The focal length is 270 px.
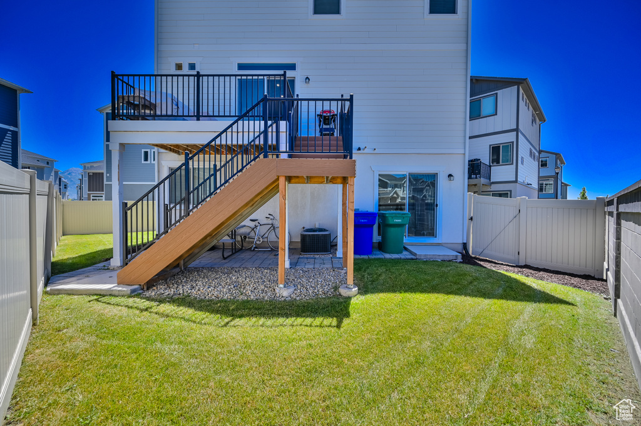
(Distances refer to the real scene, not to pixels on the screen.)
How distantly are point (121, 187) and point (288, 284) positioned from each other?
168 inches

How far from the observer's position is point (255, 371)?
7.91 feet

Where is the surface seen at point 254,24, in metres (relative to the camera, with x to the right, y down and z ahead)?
(-1.90, -5.43, 7.89)

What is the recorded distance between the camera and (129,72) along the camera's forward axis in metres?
5.65

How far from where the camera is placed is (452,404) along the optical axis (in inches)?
79.8

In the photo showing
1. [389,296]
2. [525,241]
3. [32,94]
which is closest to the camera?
[389,296]

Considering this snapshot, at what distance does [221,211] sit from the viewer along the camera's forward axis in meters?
4.29

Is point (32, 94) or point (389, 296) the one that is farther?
point (32, 94)

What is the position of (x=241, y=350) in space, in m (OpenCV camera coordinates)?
(-0.79, 1.38, 2.75)

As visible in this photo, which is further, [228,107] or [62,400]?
[228,107]

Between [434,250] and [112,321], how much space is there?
6.84 m

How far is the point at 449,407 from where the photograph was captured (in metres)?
2.00

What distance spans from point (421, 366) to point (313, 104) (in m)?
7.21

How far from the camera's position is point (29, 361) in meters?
2.47

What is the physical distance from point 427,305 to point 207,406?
9.93ft

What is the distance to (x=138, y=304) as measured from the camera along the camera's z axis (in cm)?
394

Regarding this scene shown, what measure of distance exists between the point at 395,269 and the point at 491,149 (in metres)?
12.2

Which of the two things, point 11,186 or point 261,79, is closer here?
point 11,186

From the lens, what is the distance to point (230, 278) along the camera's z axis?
496cm

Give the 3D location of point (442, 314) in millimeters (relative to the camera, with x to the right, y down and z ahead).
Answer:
(1610, 1334, 3615)

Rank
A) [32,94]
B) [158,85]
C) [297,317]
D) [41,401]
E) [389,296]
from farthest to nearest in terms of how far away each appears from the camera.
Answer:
[32,94]
[158,85]
[389,296]
[297,317]
[41,401]

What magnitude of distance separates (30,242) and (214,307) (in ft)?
7.14

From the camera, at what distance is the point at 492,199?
7.18 m
